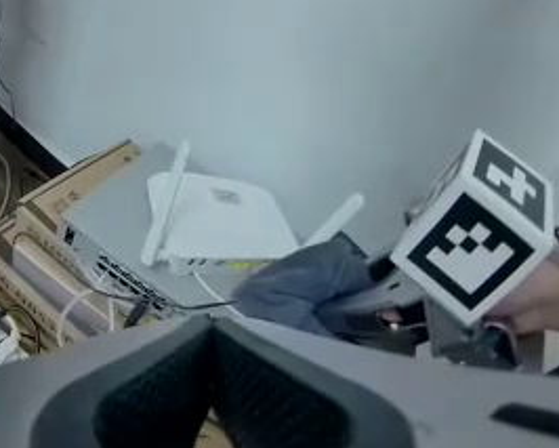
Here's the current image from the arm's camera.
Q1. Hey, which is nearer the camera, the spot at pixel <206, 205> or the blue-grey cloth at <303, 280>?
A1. the blue-grey cloth at <303, 280>

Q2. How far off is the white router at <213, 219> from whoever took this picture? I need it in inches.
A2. 13.4 inches

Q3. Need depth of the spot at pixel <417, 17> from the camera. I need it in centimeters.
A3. 32.0 centimeters

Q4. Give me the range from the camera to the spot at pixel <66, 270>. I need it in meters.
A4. 0.322 meters

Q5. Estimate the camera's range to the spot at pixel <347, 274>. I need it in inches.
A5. 11.1 inches

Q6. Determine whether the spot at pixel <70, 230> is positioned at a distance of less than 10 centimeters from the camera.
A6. no

